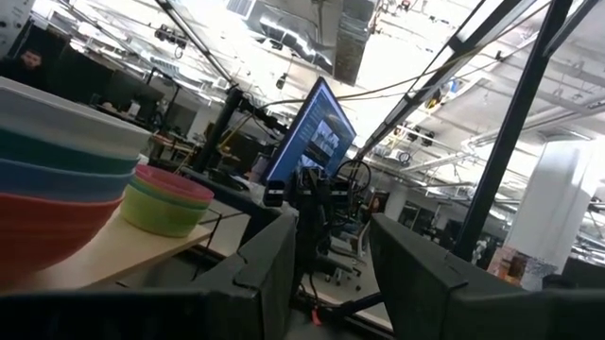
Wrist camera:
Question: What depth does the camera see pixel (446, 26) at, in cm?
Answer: 260.2 cm

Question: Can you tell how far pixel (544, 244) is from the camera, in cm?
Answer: 324.5 cm

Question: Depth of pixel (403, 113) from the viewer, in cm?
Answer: 309.0 cm

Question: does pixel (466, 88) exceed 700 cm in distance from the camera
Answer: No

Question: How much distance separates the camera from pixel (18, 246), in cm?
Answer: 17.2 cm

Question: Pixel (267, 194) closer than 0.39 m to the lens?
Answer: No

